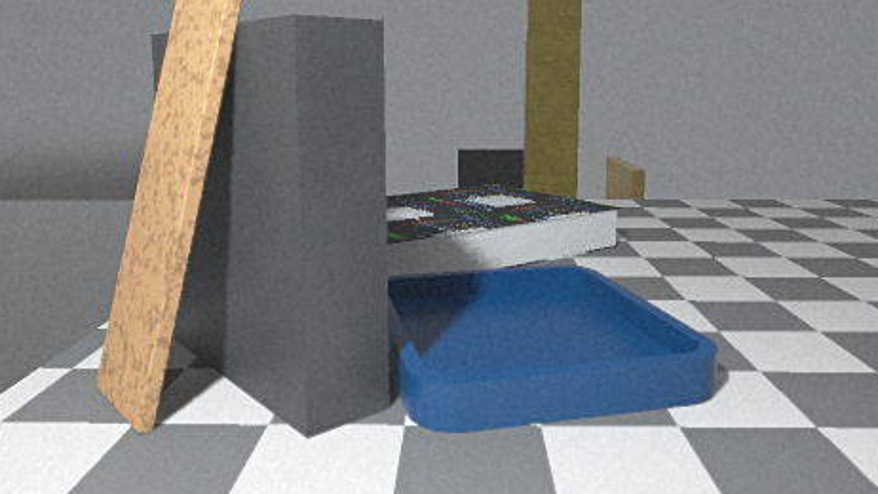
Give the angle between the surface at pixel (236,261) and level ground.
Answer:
90°
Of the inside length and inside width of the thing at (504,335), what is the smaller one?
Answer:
11 centimeters
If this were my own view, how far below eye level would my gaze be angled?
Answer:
13°
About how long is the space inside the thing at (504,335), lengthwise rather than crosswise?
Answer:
12 centimeters
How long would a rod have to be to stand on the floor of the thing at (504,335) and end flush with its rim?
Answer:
1 centimeter
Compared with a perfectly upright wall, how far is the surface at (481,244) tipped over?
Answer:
0°
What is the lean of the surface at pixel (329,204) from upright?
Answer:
0°
